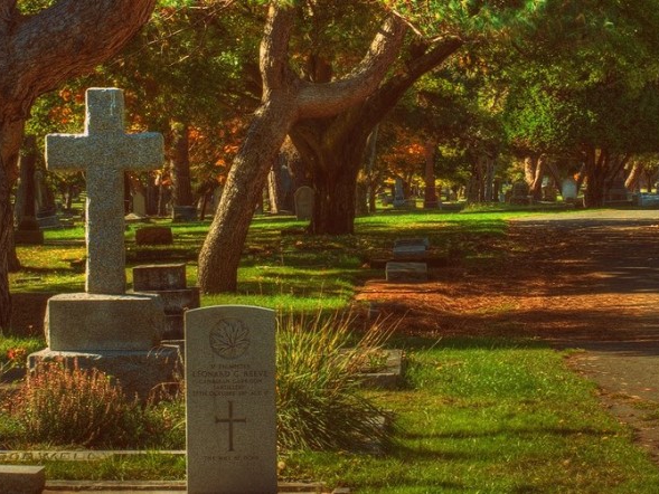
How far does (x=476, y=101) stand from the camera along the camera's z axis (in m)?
58.6

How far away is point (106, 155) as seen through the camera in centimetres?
1175

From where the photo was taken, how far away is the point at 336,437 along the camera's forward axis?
9.95 metres

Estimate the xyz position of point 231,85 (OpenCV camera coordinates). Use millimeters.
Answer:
(-2287, -3755, 33887)

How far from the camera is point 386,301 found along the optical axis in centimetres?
2143

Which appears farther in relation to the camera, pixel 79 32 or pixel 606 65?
pixel 606 65

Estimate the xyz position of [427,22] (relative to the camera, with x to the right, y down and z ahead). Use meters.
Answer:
(1.35, -3.07, 19.98)

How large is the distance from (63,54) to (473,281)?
1095 centimetres

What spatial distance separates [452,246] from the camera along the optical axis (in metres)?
32.3

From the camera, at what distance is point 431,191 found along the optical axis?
240ft

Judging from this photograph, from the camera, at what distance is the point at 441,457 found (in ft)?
32.2

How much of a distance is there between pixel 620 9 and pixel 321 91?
6.45 metres

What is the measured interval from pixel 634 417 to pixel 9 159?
31.7 ft

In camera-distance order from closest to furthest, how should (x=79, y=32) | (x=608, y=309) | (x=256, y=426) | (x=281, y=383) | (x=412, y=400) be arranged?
1. (x=256, y=426)
2. (x=281, y=383)
3. (x=412, y=400)
4. (x=79, y=32)
5. (x=608, y=309)

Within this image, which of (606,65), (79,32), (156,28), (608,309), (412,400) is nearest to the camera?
(412,400)

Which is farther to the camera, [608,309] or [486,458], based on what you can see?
[608,309]

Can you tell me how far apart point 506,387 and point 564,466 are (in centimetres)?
350

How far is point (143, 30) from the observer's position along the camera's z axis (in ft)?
83.4

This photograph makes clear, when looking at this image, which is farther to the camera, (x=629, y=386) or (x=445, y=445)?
(x=629, y=386)

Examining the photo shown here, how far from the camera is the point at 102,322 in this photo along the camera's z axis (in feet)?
36.7

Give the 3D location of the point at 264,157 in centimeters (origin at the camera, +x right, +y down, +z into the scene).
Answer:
(-94, -131, 2115)

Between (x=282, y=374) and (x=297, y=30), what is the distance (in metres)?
18.5

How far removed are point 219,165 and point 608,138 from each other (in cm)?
1529
